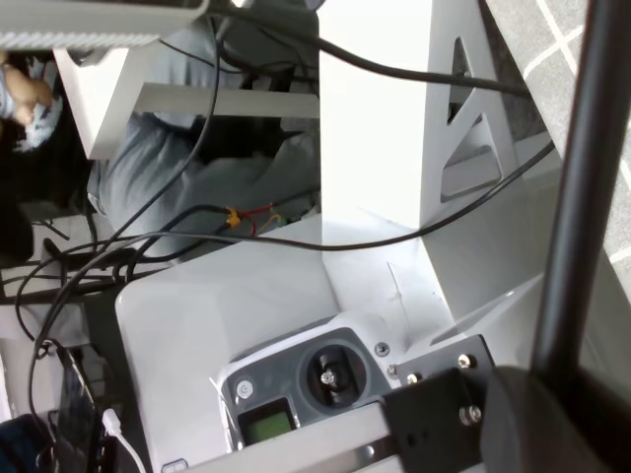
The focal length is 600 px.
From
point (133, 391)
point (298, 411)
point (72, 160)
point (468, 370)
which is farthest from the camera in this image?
point (72, 160)

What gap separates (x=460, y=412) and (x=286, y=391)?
172 mm

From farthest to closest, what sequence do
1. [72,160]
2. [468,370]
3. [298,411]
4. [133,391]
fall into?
[72,160], [133,391], [298,411], [468,370]

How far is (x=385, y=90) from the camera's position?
399 mm

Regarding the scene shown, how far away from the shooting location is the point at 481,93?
40.1 cm

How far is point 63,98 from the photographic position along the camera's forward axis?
0.829 meters

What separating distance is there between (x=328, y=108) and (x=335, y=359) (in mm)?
189

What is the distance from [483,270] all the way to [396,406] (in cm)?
22.6

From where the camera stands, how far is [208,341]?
0.519 metres

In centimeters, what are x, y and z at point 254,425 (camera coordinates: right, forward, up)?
(-3.8, 44.8, -12.8)

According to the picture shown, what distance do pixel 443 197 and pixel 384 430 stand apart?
0.789 feet

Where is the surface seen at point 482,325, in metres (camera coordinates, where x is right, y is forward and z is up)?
(0.096, 0.329, -0.039)

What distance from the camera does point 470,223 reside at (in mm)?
485

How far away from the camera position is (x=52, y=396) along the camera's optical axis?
1.942 feet

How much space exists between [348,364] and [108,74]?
0.484 meters

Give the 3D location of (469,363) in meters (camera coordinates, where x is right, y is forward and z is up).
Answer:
(0.083, 0.307, -0.056)

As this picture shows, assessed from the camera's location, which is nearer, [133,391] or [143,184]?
[133,391]

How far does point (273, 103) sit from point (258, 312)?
48.4cm

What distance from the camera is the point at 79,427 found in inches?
19.91

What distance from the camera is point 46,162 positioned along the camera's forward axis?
93.8 centimetres

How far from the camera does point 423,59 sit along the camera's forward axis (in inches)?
14.17

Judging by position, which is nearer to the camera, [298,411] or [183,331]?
[298,411]
